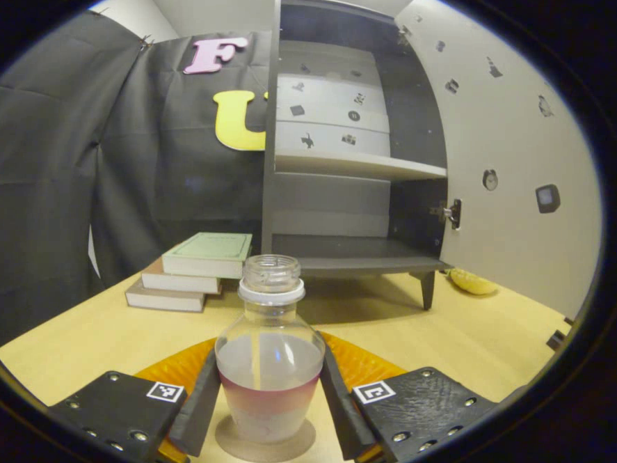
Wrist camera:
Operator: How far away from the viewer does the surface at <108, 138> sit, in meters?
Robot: 0.557 m.
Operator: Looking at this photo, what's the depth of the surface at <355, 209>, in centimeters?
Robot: 65.7 cm.
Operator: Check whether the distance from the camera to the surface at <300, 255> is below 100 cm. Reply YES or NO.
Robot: YES.
